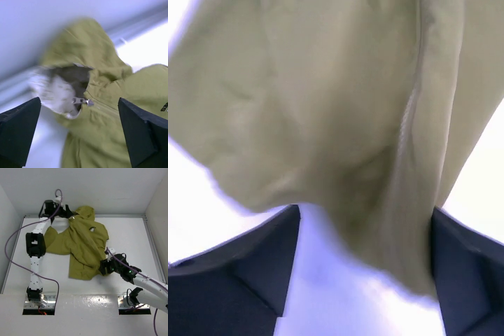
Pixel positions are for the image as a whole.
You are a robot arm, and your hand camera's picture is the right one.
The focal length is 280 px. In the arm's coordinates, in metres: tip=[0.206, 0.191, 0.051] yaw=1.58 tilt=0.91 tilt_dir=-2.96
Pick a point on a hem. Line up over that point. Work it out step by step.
Hem: pixel (396, 231)
Spot straight below the gripper: (375, 205)
Offset right in the picture ≈ 0.018 m
Offset up in the picture ≈ -0.013 m
Picture right, in the arm's axes = (cos(yaw), sin(yaw)) = (cos(1.58), sin(1.58)) = (-0.009, 1.000)
Picture up, in the arm's axes = (-sin(yaw), cos(yaw)) = (-1.000, -0.009)
Move = offset right * picture right + offset up * picture up = 0.018 * (-0.009, 1.000) + (-0.013) * (-1.000, -0.009) = (0.013, 0.018) m
Goal = tip + move = (0.206, 0.191) + (0.013, 0.018) = (0.219, 0.209) m
Distance to move = sqrt(0.013^2 + 0.018^2) = 0.022 m
Lined up already (within 0.02 m)? 0.022 >= 0.02, so no
